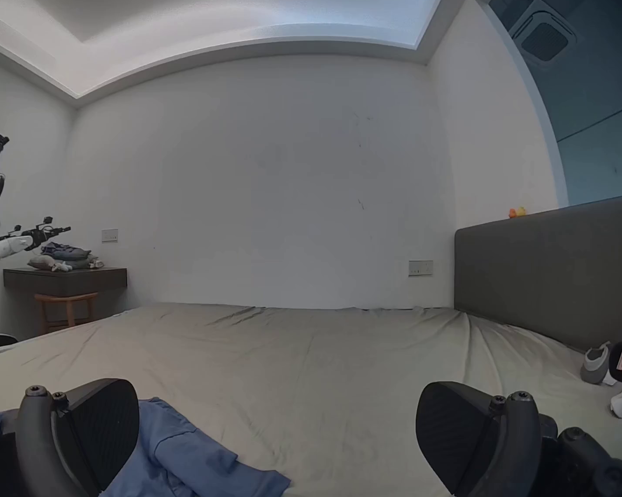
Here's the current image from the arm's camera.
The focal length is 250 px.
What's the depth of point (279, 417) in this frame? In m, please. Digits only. 0.42
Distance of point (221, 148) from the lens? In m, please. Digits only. 1.48
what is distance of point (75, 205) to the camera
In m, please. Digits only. 1.44
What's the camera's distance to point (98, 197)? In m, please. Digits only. 1.45
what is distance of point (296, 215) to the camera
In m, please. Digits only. 1.48
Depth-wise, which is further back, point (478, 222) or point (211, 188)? point (211, 188)
